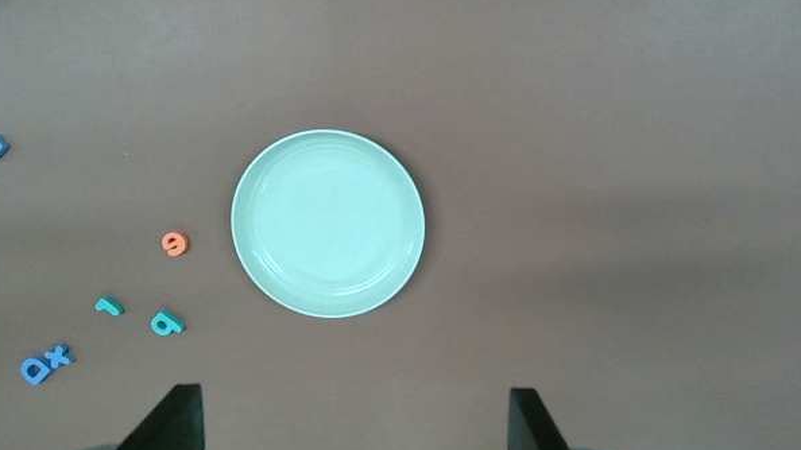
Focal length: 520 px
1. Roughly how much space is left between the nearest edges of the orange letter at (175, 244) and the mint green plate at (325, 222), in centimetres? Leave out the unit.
6.0
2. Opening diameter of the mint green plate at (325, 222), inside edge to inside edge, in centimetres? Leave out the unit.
18.8
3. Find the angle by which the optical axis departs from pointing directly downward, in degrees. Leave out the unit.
14
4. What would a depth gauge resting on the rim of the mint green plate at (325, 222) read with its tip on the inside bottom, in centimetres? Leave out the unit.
1.8
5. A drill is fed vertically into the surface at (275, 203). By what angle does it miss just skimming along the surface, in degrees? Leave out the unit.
85
